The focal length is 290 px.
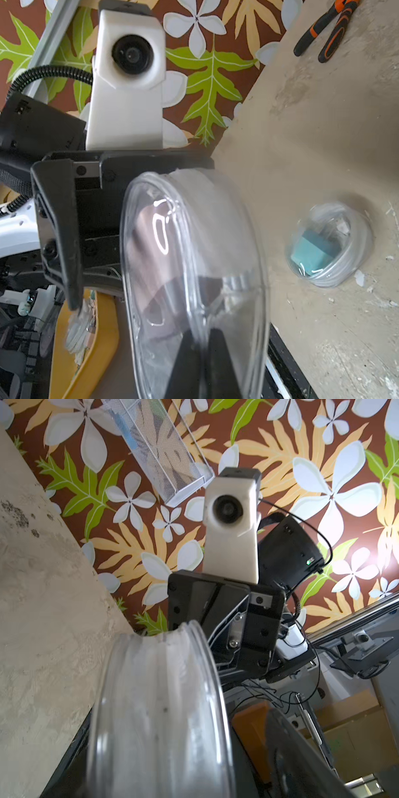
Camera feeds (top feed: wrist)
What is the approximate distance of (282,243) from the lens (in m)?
0.445

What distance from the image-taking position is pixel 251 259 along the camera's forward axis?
0.339 feet

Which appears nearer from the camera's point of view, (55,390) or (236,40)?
(236,40)

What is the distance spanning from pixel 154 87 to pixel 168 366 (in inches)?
5.02

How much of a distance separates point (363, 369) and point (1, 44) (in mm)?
725

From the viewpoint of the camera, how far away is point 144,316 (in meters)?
0.118

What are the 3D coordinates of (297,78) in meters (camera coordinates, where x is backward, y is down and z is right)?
(-0.549, -0.220, 0.192)

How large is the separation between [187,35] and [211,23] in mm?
63

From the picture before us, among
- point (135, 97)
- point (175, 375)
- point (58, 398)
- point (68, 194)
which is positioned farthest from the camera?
point (58, 398)

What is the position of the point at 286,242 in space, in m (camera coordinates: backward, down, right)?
(-0.441, 0.060, 0.133)

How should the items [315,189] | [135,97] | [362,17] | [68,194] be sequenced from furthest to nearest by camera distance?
[362,17], [315,189], [135,97], [68,194]

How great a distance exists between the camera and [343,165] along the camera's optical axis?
1.333 feet

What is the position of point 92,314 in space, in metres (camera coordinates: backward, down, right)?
(-0.831, 0.303, -0.305)

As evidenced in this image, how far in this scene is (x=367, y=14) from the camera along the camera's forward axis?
18.31 inches

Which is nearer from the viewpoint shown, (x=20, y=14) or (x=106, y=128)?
(x=106, y=128)

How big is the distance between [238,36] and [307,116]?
0.299 metres

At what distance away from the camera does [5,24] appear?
0.509 m

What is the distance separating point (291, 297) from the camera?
1.320 feet

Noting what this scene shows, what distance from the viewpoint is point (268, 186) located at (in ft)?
1.687

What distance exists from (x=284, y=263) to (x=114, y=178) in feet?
1.084

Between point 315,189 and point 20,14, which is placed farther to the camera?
point 20,14

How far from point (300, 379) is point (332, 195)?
22.5cm

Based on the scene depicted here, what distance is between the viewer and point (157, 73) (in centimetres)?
15.3
